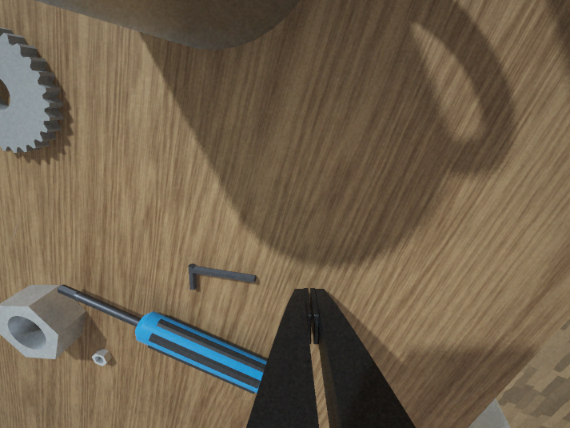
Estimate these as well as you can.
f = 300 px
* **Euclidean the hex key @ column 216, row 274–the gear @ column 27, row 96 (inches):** 4.5
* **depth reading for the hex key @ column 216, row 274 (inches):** 6.0
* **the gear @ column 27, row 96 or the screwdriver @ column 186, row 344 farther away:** screwdriver
